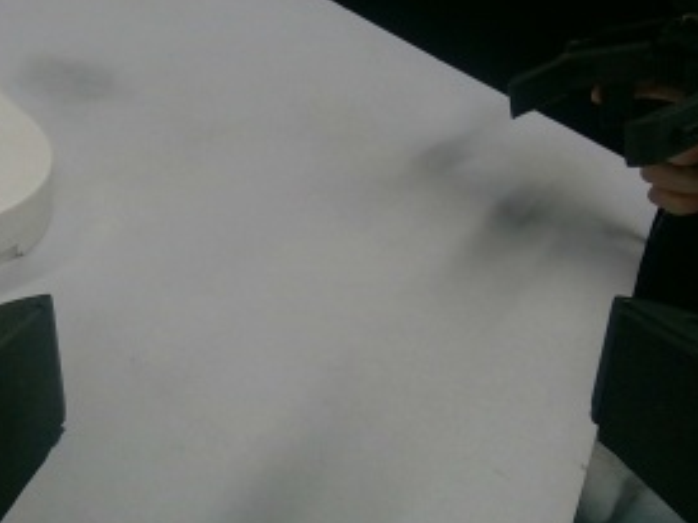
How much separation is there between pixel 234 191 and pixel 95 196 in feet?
0.247

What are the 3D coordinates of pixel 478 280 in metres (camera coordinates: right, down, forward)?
(0.072, 0.011, 0.325)

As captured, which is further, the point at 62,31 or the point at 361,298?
the point at 62,31

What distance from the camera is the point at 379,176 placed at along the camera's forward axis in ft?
1.215

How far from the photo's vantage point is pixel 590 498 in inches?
9.29

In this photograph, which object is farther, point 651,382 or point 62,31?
point 62,31

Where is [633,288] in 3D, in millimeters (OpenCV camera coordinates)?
(185, 18, 388)

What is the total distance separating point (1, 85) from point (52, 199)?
0.102 metres

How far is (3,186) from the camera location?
19.3 centimetres

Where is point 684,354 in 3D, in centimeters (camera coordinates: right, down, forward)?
(4.3, 1.2, 7.7)

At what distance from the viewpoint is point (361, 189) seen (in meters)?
0.350

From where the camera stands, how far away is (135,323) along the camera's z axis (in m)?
0.209

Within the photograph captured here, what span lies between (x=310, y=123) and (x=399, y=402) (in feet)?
0.736

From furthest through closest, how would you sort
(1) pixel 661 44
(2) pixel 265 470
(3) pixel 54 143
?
(1) pixel 661 44
(3) pixel 54 143
(2) pixel 265 470

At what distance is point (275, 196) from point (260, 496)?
0.173 m

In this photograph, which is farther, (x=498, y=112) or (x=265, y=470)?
(x=498, y=112)

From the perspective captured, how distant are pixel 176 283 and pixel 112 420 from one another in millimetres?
72

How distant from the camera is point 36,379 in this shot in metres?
0.073

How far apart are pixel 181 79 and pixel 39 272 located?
20.5 cm

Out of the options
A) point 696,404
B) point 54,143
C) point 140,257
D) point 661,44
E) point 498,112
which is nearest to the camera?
point 696,404

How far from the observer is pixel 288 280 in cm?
26.3

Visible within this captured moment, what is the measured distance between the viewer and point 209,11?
0.472 metres

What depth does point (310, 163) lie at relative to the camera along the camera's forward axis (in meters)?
0.349
